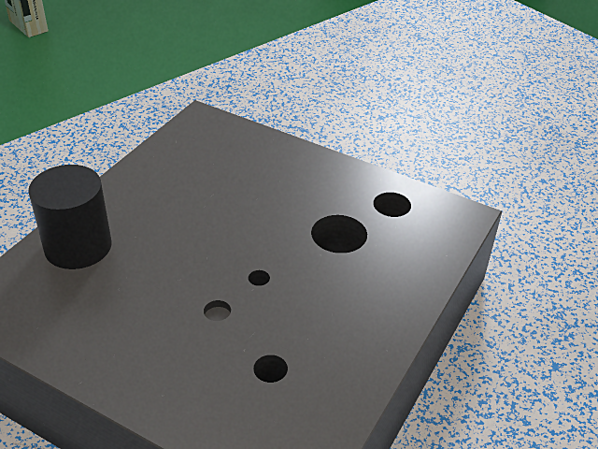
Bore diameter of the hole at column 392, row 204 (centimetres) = 1.6 centimetres
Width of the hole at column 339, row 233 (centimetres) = 2.3 centimetres
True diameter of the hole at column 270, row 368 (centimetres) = 1.2 centimetres
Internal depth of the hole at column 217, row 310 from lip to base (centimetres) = 0.4 centimetres
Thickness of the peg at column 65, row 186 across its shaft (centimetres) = 2.6 centimetres
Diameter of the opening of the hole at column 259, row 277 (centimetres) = 0.8 centimetres
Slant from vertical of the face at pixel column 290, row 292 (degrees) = 90°
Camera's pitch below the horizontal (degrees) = 42°
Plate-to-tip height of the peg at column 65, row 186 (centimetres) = 3.1 centimetres
